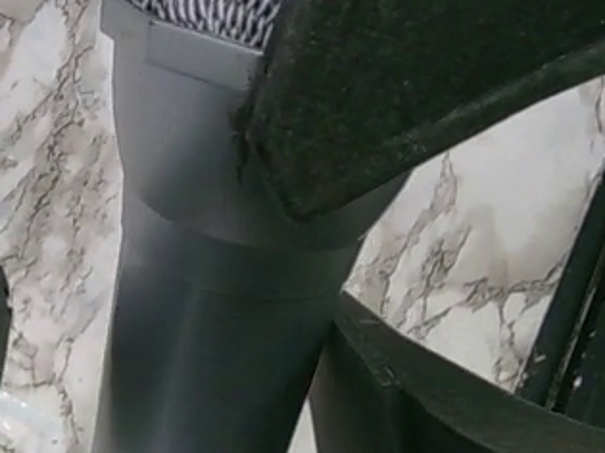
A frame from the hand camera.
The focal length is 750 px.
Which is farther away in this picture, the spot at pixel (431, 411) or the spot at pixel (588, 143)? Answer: the spot at pixel (588, 143)
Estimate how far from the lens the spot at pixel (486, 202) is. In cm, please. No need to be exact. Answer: 41 centimetres
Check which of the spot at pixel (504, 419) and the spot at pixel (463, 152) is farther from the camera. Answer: the spot at pixel (463, 152)
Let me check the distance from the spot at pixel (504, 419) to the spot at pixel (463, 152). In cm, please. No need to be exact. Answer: 34 centimetres
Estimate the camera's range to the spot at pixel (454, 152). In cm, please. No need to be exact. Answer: 41 centimetres
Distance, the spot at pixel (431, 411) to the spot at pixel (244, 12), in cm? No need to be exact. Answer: 5 centimetres
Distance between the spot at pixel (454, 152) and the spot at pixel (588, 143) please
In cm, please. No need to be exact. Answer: 8 centimetres
